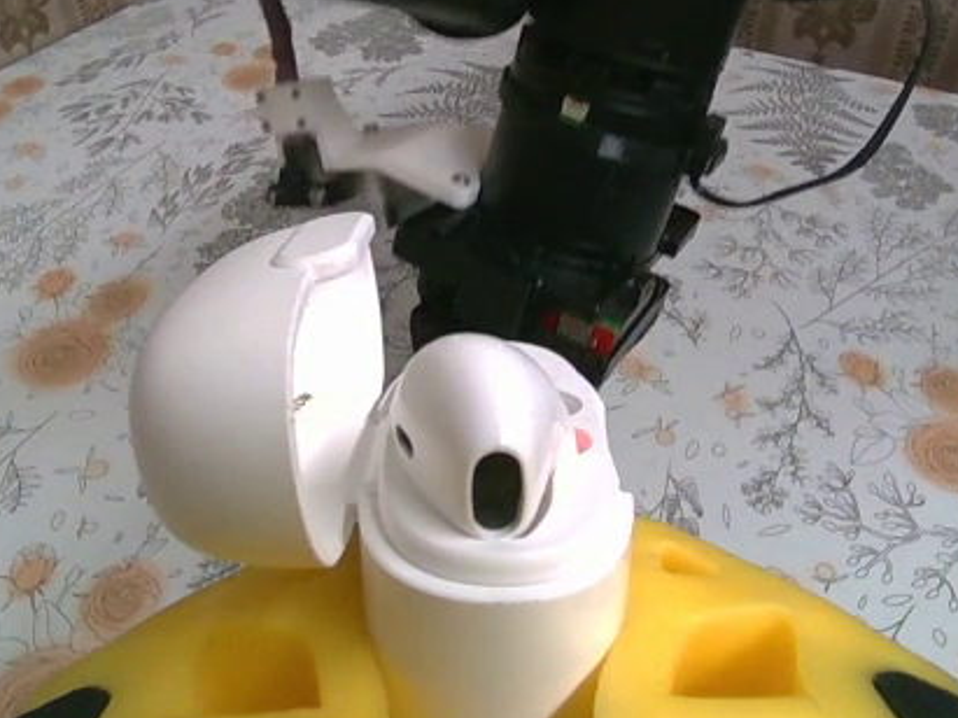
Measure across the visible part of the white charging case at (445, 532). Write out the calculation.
Physical size ~ 4.0 cm
Opposite edges: (212, 266), (582, 688)
Size in the image = sqrt((582 - 212)**2 + (688 - 266)**2) = 561 px
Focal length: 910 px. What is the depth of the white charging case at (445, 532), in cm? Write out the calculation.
Distance from the camera = focal length * physical size / size in the image = 910 * 4.0 / 561 = 6.5 cm
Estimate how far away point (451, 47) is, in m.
0.691
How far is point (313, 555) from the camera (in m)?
0.062
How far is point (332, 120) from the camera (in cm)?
28.1
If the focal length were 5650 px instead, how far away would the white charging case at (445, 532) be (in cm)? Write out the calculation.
Distance from the camera = focal length * physical size / size in the image = 5650 * 4.0 / 561 = 40.3 cm
